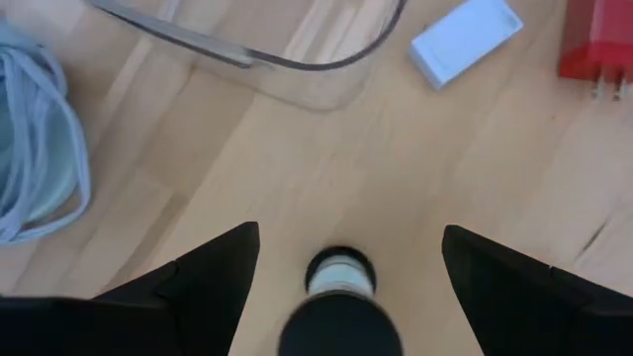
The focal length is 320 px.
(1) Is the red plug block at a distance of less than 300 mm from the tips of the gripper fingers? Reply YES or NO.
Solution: YES.
